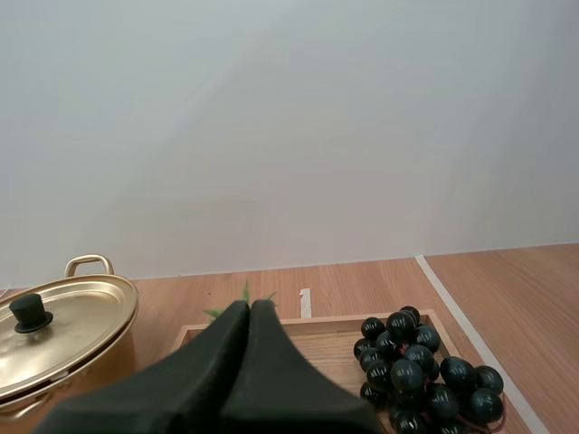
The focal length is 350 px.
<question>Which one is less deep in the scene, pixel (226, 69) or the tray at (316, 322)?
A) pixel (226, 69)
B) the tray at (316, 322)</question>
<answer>B)</answer>
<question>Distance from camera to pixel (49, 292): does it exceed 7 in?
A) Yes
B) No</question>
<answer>A)</answer>
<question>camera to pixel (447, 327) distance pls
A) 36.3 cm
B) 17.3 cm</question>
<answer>A)</answer>
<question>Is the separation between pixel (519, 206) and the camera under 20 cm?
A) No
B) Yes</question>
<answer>A)</answer>
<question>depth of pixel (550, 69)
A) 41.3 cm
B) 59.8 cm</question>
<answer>A)</answer>
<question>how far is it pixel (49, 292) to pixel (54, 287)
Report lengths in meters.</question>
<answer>0.007 m</answer>
